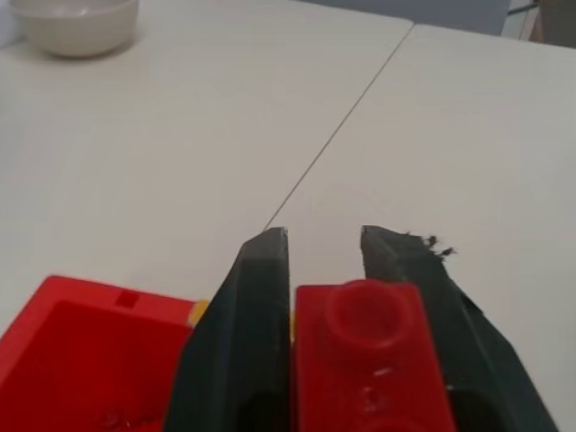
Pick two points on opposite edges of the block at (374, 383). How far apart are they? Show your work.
Physical size ≈ 1.8 cm
Opposite edges: (294, 385), (442, 383)
Apparent size = √((442 − 294)² + (385 − 383)²) = 148 px
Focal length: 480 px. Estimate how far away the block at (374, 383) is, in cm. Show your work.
Depth = focal length × physical size ÷ apparent size = 480 × 1.8 ÷ 148 = 5.8 cm
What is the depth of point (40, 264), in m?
0.287
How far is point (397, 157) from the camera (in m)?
0.384
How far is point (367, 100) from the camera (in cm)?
45.8
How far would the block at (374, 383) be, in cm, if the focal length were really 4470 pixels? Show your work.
Depth = focal length × physical size ÷ apparent size = 4470 × 1.8 ÷ 148 = 54.4 cm
